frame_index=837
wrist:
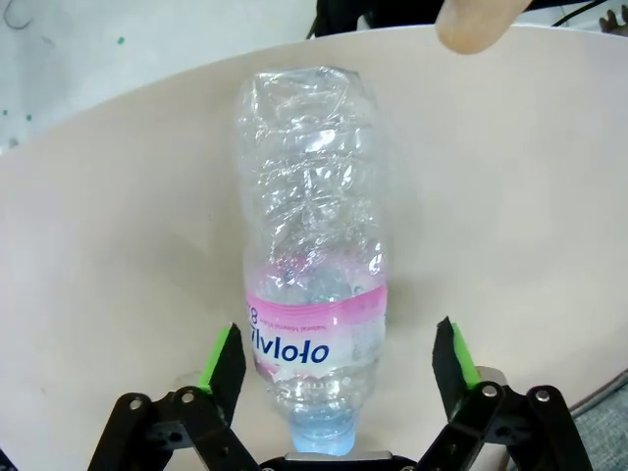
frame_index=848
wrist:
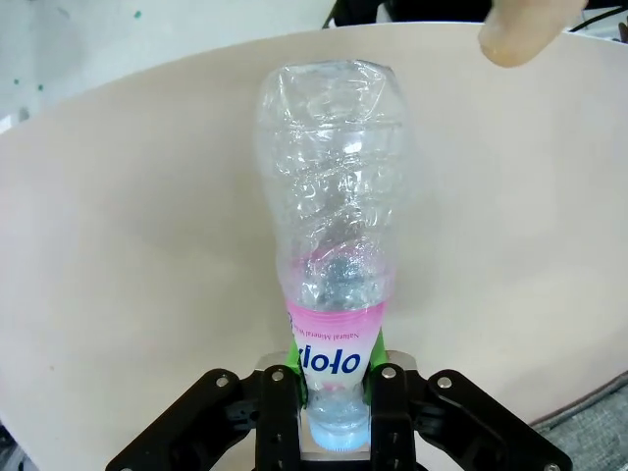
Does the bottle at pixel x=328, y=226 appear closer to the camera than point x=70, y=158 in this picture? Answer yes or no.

Yes.

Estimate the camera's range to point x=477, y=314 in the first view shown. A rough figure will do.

The depth is 18 cm.

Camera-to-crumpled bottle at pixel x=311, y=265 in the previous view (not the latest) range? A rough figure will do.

11 cm from the camera.

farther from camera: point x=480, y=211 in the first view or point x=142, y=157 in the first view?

I'd go with point x=480, y=211 in the first view.

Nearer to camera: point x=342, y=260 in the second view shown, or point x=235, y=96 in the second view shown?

It looks like point x=342, y=260 in the second view shown is nearer.

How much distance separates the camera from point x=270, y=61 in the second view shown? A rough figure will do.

That's 14 cm.

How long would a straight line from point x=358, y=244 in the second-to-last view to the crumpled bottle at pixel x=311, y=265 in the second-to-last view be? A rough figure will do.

About 2 cm.

